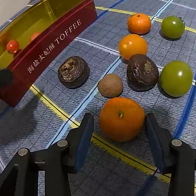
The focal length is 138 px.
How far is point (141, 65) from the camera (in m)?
0.137
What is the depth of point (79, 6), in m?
0.201
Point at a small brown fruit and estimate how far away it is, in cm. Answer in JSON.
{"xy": [110, 85], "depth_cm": 13.6}
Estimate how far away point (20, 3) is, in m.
1.113
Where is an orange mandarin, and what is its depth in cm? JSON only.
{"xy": [122, 119], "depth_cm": 10.4}
